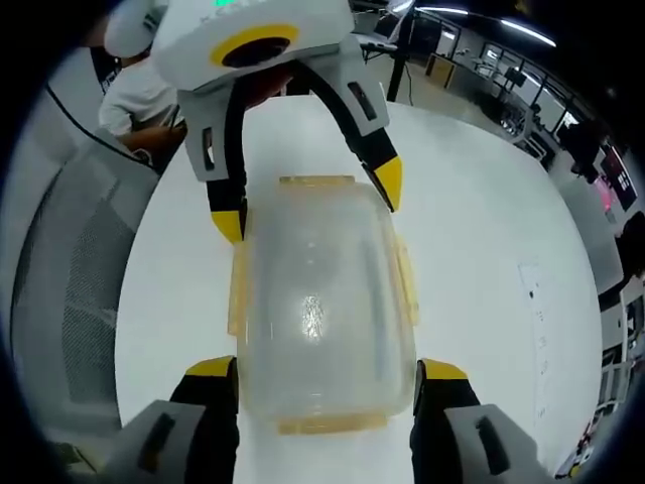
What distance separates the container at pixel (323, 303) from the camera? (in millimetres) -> 178 mm
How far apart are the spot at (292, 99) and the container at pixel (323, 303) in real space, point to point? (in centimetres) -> 45 cm
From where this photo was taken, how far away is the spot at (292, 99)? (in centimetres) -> 38 cm
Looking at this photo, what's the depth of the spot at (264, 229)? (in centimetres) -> 19 cm
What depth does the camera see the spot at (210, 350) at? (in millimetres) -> 169 mm
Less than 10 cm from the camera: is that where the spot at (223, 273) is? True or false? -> false
